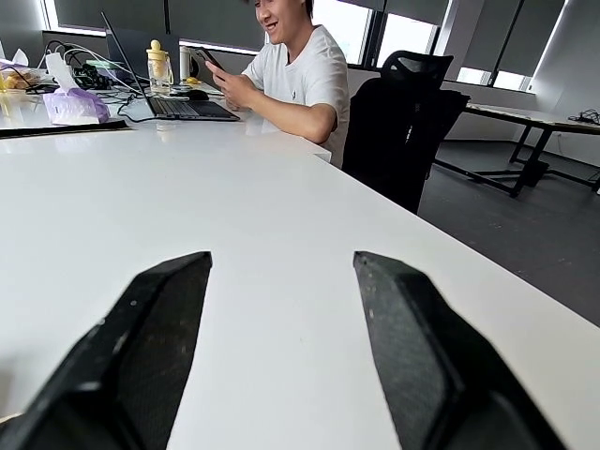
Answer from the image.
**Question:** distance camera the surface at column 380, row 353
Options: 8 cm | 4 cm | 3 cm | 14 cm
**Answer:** 8 cm

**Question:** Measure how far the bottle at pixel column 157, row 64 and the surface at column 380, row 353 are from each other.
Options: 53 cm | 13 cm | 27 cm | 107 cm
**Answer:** 107 cm

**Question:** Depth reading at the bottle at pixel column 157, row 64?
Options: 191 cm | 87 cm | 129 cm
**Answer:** 87 cm

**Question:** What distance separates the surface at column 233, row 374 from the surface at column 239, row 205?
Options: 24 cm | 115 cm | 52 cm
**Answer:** 24 cm

